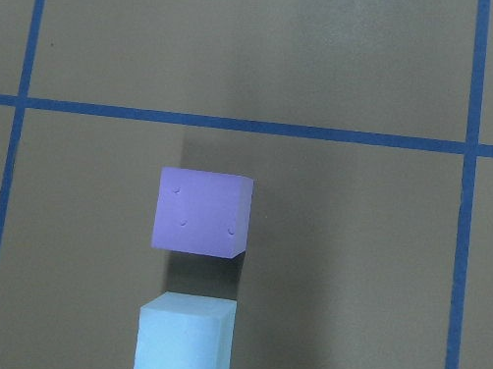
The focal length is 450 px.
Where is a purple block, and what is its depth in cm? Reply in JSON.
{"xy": [202, 213], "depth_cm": 33.3}
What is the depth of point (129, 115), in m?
0.411
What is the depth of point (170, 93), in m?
0.408
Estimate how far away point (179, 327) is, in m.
0.324
